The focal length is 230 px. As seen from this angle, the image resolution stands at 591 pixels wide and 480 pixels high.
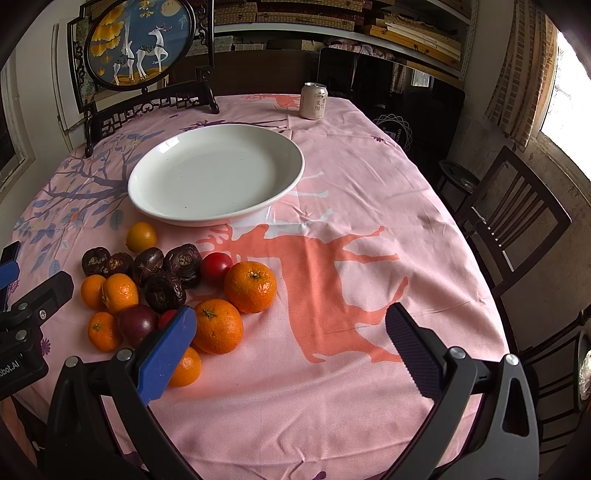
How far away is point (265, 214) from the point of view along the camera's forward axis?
0.897ft

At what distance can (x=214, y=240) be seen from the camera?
0.243m

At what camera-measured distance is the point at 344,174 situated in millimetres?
340

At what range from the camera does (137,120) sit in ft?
1.612

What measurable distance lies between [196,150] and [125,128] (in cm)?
36.3

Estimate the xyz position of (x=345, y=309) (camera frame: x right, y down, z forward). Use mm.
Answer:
(50, 63, 201)

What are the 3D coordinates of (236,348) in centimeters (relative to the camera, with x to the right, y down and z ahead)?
(-4.7, 9.0, 17.1)

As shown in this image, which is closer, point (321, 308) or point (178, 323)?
point (178, 323)

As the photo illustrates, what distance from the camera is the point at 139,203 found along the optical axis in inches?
8.95

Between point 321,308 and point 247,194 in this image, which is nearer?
point 321,308

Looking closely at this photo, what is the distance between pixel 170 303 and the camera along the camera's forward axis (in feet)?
0.565

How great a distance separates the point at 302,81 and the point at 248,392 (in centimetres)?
131.0

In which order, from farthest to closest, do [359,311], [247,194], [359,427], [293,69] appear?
[293,69], [247,194], [359,311], [359,427]

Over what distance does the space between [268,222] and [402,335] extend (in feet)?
0.671

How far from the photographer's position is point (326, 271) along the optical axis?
0.225 metres

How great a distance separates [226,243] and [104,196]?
0.255 m

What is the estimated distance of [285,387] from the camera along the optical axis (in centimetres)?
15.0

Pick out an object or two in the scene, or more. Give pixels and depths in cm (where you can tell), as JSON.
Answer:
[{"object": "purple plum", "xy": [137, 324], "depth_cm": 14.4}, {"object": "wooden chair", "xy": [517, 222]}, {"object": "drink can", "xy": [313, 100], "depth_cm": 46.6}, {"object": "red tomato", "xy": [216, 267], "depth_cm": 19.6}]
